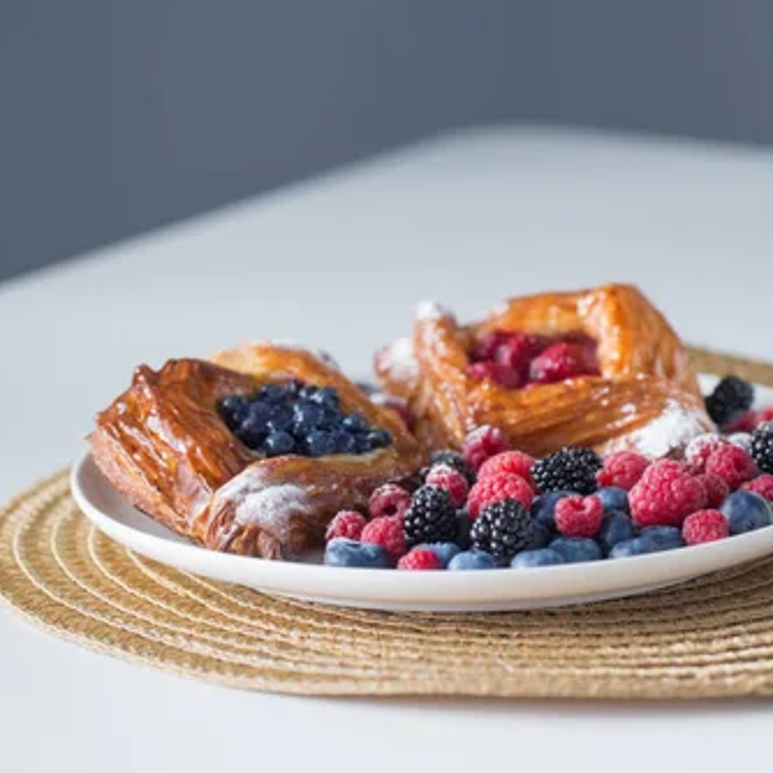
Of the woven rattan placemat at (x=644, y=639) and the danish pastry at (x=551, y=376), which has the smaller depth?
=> That's the woven rattan placemat.
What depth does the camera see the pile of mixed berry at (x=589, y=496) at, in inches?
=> Close to 37.9 inches.
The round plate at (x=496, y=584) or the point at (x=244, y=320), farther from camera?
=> My answer is the point at (x=244, y=320).
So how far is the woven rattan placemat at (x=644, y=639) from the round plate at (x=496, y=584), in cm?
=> roughly 4.6 centimetres
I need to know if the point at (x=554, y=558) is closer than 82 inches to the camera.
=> yes
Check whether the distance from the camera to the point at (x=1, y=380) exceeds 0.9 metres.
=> yes
